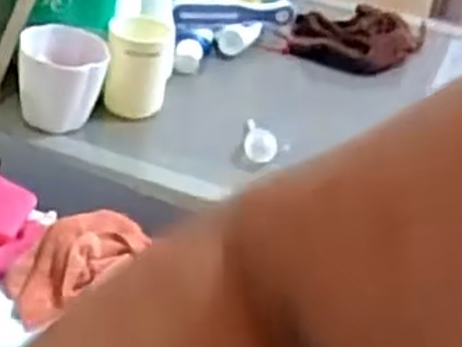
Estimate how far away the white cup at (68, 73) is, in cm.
93.0
